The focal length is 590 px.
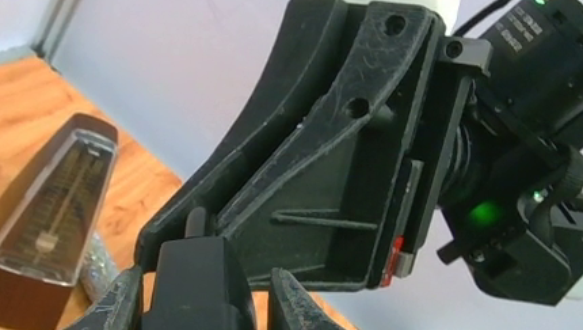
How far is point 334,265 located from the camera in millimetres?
221

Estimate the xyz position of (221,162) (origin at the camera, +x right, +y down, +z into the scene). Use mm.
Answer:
(-24, -1, 193)

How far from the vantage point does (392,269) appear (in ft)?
0.767

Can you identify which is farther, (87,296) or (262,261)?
(87,296)

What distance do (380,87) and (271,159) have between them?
0.147ft

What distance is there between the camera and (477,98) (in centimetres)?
28.5

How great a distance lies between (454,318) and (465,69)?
71.2cm

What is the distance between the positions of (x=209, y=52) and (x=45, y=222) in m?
0.440

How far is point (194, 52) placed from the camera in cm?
84.4

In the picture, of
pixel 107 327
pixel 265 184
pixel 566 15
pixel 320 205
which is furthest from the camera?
pixel 566 15

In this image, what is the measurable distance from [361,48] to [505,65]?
9.8 cm

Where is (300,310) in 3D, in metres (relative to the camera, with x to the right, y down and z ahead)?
(0.001, 0.028, 0.113)

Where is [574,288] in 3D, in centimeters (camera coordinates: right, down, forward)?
(15.6, 7.0, 34.4)

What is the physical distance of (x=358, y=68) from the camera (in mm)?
212

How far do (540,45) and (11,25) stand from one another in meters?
0.720

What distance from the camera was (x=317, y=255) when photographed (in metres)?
0.218

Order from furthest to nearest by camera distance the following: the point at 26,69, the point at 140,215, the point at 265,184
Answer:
1. the point at 26,69
2. the point at 140,215
3. the point at 265,184

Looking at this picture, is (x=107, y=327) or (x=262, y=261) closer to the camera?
(x=107, y=327)

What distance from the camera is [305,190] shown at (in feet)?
0.675

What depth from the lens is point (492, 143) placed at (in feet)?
1.005

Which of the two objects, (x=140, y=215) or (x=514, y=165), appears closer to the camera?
(x=514, y=165)

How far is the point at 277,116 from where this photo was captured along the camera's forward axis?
0.209m

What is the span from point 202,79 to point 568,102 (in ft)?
2.069
